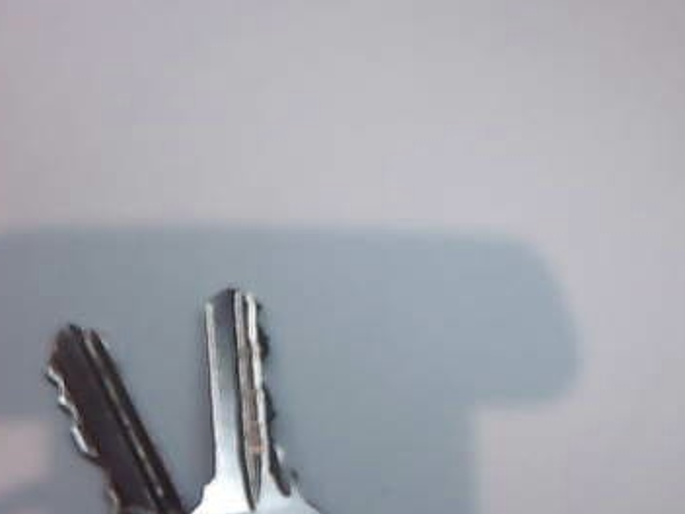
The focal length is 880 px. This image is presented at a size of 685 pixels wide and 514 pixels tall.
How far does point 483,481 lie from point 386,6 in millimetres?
70

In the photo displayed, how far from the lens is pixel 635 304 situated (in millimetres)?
126

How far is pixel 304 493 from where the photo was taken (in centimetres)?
11.4

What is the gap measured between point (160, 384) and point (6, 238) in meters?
0.027

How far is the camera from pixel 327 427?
0.383 feet

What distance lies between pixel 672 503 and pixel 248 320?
0.210 feet

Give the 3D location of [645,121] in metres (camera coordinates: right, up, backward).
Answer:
(0.046, 0.021, -0.133)

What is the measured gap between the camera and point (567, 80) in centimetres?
13.4

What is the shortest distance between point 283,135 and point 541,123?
3.8 centimetres

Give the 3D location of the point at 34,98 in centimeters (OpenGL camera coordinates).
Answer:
(-4.0, 2.0, -12.4)

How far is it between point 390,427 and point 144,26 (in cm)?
6.4

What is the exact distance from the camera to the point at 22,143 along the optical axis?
12.3 cm

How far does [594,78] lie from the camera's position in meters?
0.134

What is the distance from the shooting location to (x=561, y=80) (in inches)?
5.26

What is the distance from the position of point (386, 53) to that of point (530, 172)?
1.07 inches

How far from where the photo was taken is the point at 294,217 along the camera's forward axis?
124 mm

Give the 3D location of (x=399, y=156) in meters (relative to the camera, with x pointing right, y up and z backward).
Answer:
(0.008, 0.014, -0.128)

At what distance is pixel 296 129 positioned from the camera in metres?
0.127
